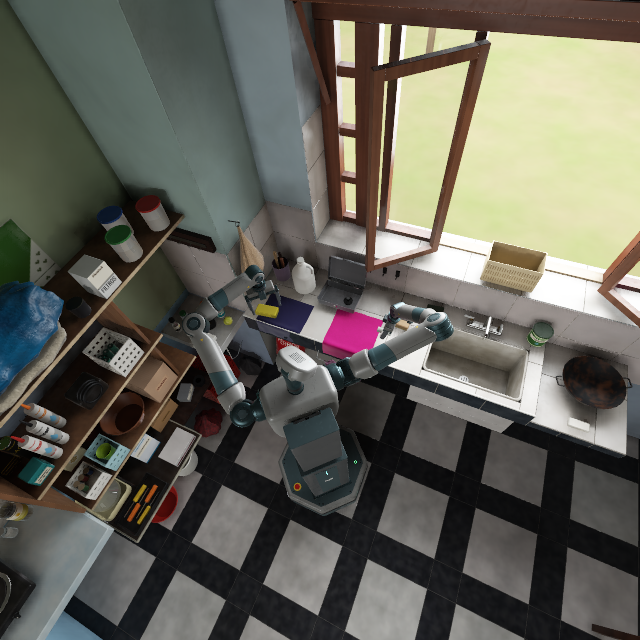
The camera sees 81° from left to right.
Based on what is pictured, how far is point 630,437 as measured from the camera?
2.603 metres

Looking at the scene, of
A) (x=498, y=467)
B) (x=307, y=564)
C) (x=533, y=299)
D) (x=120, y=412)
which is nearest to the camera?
(x=533, y=299)

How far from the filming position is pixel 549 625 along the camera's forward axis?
2105 mm

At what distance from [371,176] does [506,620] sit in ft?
8.353

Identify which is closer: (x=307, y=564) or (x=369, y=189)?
(x=369, y=189)

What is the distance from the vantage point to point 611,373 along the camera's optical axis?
6.506 ft

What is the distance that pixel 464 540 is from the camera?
2.358m

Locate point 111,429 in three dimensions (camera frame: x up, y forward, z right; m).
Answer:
(-0.607, 2.061, -1.156)

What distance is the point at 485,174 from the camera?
4.255 meters

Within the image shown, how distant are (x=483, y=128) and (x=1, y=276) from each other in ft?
17.031

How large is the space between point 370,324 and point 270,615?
6.072 ft

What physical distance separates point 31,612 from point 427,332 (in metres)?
2.119

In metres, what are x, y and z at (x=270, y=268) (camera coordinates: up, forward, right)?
(0.351, 2.533, -0.337)

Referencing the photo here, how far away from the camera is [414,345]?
1.529m

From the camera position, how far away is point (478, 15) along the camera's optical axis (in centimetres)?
130.4

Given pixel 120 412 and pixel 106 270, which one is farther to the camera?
pixel 120 412

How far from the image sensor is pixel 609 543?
7.502 ft

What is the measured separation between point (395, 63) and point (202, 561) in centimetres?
288.8

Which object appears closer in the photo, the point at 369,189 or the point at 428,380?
the point at 369,189

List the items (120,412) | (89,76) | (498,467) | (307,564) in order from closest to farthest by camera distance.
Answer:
(89,76) → (120,412) → (307,564) → (498,467)

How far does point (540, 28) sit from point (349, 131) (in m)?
0.858

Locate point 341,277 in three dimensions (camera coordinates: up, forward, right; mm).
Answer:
(272, 2383, 138)

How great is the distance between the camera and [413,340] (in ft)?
5.003
